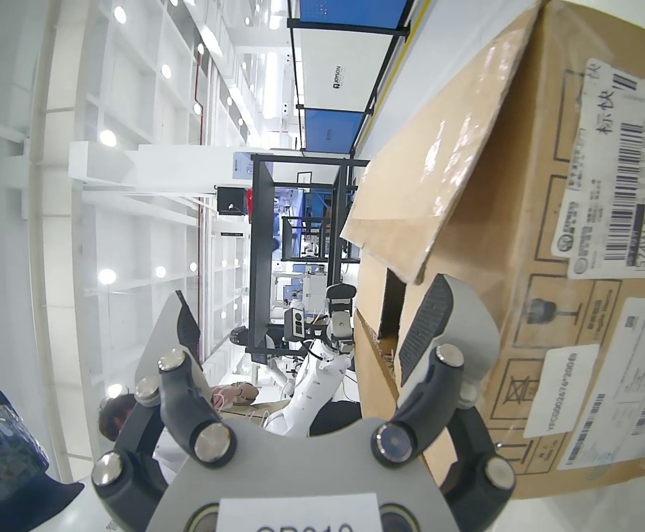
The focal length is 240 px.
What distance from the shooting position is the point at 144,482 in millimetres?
66

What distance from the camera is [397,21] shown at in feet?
6.49

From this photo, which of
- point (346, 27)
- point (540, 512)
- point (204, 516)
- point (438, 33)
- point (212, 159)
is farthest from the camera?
point (212, 159)

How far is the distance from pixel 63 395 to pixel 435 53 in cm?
572.2

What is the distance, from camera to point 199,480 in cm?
6.4

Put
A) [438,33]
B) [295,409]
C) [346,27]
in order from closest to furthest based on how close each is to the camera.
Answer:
[295,409], [438,33], [346,27]

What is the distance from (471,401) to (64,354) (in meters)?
4.91

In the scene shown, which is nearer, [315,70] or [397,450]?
[397,450]

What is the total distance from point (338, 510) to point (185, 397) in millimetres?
51

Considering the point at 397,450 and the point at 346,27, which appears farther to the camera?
the point at 346,27

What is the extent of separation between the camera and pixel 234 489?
0.207 feet

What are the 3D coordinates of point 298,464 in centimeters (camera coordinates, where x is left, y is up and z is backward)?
(0.5, -5.1, -6.5)

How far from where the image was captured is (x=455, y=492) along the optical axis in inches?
2.68

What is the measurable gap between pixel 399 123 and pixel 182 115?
4875 millimetres

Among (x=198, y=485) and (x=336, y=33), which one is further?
(x=336, y=33)

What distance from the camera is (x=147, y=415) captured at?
7.5 centimetres

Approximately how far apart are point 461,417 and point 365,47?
320.5 centimetres

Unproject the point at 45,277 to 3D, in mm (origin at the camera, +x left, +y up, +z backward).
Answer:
(3765, -70, -3196)

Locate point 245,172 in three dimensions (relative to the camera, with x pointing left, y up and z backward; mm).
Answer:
(1187, 1623, -4009)

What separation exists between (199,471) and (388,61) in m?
3.41

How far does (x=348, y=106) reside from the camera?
124.77 inches

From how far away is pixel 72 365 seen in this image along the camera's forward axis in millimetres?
3277

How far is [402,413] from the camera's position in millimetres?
68
